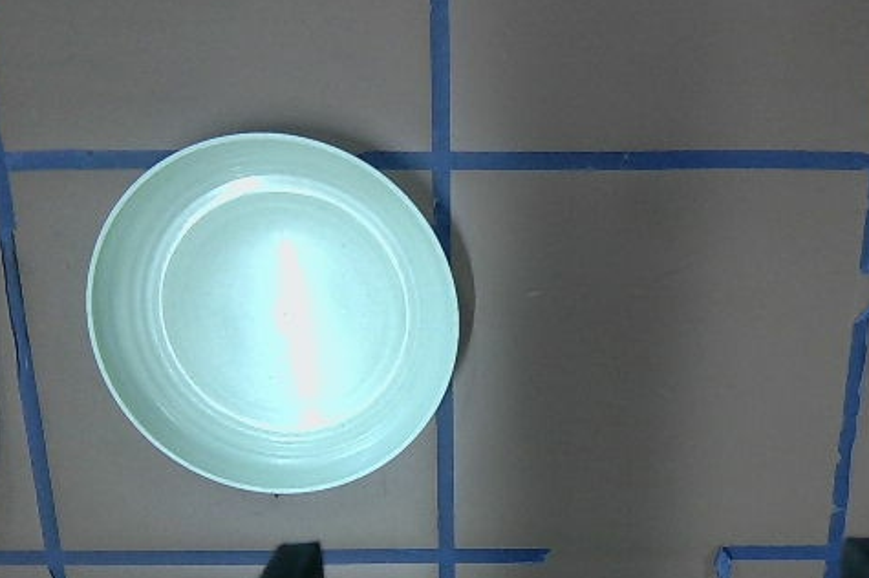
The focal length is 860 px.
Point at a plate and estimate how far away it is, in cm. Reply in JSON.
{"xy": [273, 306], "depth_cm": 47.6}
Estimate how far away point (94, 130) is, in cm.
45.5
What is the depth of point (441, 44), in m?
0.447
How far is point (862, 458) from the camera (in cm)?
51.2
